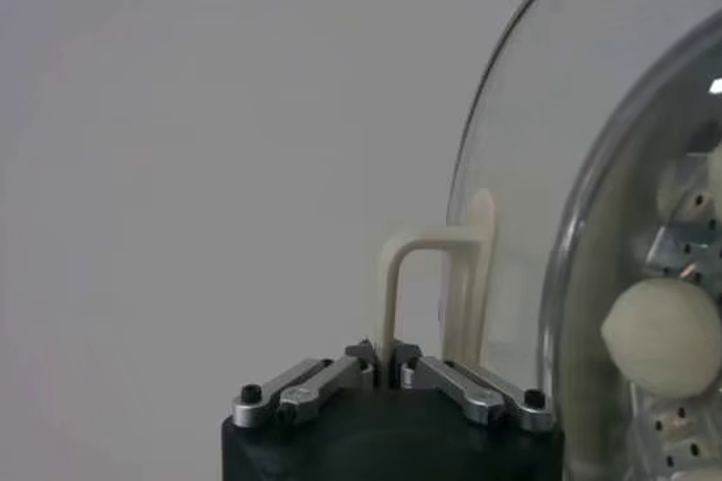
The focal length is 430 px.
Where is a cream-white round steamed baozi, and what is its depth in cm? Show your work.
Pixel: (662, 335)
Opposite edges: (662, 279), (662, 396)
Apparent size = 396 - 279 = 117 px
Real size ≈ 7.5 cm
Distance = focal length · real size / apparent size = 430 · 7.5 / 117 = 27.6 cm
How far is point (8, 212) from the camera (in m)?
0.518
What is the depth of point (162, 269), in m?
0.529
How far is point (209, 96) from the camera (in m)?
0.504
